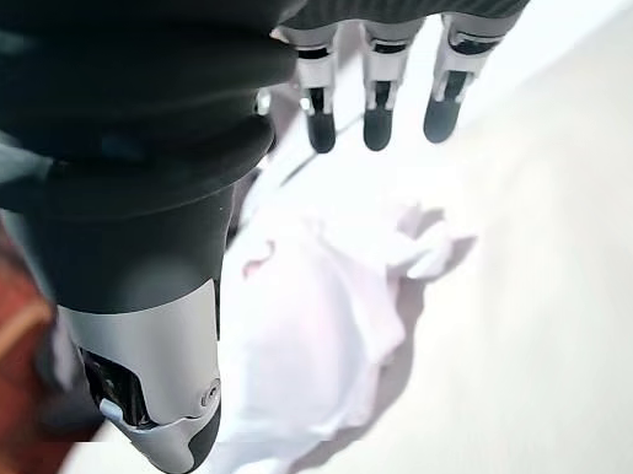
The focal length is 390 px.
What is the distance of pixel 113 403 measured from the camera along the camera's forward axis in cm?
8.4

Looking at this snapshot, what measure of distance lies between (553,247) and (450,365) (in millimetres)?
85

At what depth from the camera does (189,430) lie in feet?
0.307

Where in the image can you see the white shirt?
(315, 312)

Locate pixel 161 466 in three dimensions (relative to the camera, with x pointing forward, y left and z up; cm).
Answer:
(9.9, 4.0, -5.9)

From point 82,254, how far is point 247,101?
1.49 inches

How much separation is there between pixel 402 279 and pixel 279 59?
23.1cm

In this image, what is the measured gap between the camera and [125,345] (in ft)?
0.251

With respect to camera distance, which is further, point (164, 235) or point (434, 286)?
point (434, 286)

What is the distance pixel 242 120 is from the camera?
68mm

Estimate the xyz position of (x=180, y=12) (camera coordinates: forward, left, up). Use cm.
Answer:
(5.0, 1.7, 2.8)

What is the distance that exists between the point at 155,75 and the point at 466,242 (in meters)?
0.238

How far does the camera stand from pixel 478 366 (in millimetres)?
205

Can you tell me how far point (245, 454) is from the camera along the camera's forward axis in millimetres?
288

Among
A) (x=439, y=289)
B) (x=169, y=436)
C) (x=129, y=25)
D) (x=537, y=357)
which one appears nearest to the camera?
(x=129, y=25)

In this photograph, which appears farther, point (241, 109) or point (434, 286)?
point (434, 286)

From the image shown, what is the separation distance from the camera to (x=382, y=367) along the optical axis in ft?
0.832

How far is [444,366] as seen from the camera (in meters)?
0.221
